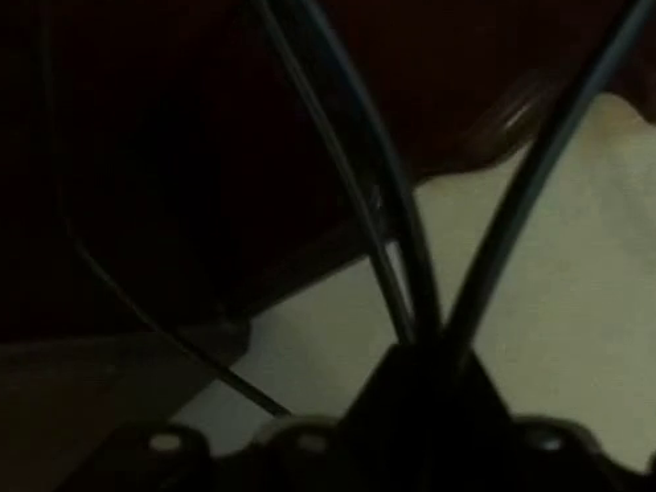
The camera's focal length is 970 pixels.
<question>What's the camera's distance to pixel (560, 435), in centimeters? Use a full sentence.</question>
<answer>From the viewpoint of this photo, pixel (560, 435) is 13.1 centimeters away.</answer>
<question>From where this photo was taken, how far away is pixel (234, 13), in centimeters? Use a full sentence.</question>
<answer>Pixel (234, 13) sits 41.9 centimeters from the camera.</answer>
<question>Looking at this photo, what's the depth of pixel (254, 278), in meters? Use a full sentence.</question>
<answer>From the lens, pixel (254, 278) is about 0.415 meters away.</answer>
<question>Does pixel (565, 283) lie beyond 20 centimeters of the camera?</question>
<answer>Yes.</answer>
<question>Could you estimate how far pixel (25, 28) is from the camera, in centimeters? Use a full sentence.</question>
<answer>Along the camera's viewing axis, pixel (25, 28) is 37.9 centimeters out.</answer>
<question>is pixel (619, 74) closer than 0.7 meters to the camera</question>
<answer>Yes.</answer>
